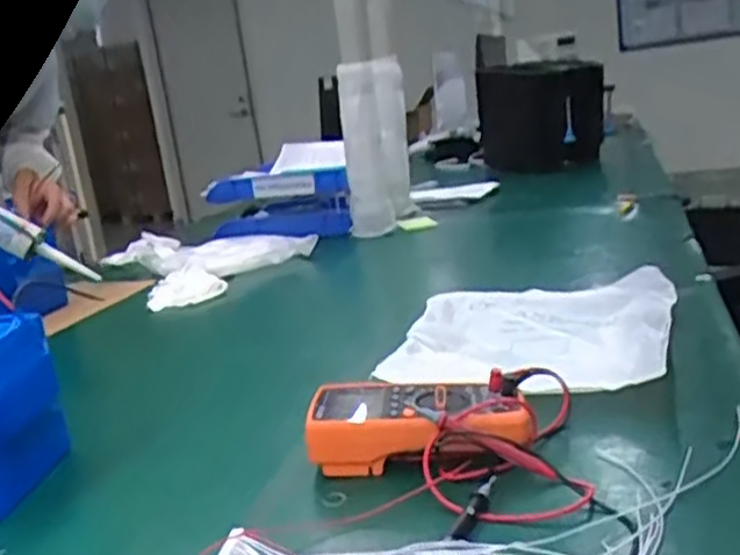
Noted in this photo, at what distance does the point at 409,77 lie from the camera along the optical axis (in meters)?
2.530

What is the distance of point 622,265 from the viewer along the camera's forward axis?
1.145m

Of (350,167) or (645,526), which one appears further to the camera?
(350,167)

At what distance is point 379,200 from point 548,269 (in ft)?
1.200

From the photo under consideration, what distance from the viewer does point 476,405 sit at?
0.637 m

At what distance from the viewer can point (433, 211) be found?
5.103ft

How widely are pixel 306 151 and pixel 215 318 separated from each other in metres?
0.541

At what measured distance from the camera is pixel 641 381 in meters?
0.676

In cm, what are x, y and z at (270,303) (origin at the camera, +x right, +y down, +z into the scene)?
(-16.7, 4.4, 131.9)

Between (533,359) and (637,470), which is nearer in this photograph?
(637,470)

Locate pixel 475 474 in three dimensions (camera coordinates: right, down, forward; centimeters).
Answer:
(8.2, 15.3, 61.4)

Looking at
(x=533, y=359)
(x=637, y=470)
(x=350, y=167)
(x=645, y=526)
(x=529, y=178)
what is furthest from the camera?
(x=529, y=178)

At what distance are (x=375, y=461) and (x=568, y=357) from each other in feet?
0.914

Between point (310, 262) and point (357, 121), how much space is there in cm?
26.3

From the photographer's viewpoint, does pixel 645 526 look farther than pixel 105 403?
No

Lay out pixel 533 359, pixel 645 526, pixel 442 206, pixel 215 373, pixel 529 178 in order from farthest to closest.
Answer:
1. pixel 529 178
2. pixel 442 206
3. pixel 215 373
4. pixel 533 359
5. pixel 645 526

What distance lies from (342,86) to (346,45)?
7.4 cm

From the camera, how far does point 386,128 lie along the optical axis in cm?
141.7

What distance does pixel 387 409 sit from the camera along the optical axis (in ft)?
2.211

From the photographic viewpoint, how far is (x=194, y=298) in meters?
1.200

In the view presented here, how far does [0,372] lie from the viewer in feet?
2.146

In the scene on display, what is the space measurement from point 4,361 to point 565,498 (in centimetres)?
46.7

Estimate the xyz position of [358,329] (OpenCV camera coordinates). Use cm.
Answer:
(-2.1, 9.3, 141.3)
